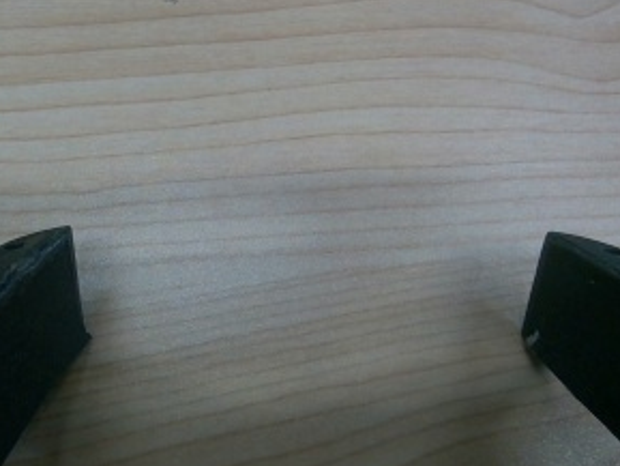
lens-to-point 93,132 distance: 113 millimeters
estimated depth of point 20,190: 104 millimeters
depth reading for point 78,243: 100 millimeters
